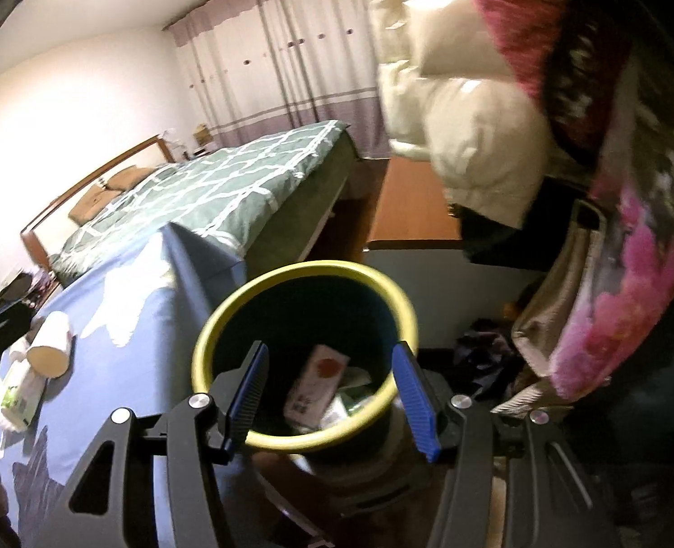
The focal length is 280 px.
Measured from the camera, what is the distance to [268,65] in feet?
7.470

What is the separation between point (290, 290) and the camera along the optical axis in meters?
0.360

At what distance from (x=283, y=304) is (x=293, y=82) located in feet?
9.493

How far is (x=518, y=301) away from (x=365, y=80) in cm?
266.8

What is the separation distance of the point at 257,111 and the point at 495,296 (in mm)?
3077

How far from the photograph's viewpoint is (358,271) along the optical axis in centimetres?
32.2

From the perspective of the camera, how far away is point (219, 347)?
0.982 feet

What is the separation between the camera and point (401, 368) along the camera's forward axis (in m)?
0.105

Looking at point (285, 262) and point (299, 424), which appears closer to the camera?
point (299, 424)

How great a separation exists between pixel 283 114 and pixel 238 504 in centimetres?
317.2

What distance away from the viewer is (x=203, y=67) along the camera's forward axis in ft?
7.641

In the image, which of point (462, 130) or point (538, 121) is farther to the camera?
point (462, 130)

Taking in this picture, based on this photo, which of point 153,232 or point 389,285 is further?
point 153,232

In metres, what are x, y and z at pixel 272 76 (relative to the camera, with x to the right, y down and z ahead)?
(-0.674, -2.116, 2.366)

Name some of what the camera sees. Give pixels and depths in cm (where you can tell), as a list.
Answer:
- blue-clothed table (120, 359): 22.2 cm
- paper cup (53, 352)
- floral bag (625, 300)
- tissue pack (21, 392)

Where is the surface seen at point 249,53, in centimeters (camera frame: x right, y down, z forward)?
(-92.4, -241.0, 219.8)

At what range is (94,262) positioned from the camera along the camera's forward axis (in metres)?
1.013

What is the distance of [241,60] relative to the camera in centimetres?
226.4
